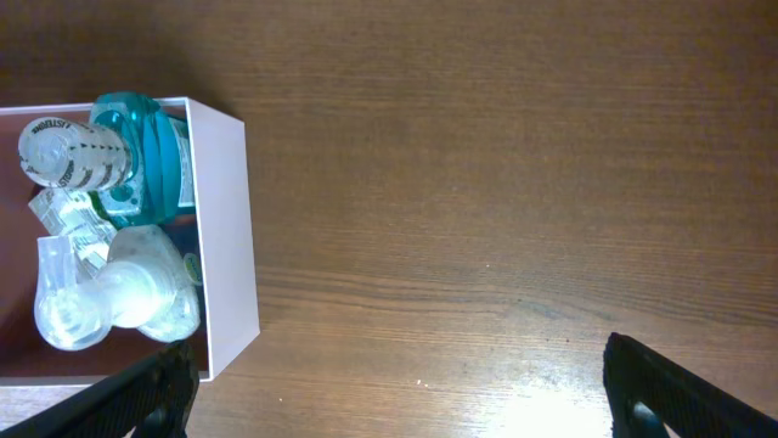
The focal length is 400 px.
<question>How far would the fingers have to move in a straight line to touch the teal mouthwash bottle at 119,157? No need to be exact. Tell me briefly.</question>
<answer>Measured from the fingertips, the teal mouthwash bottle at 119,157 is 0.18 meters away.</answer>
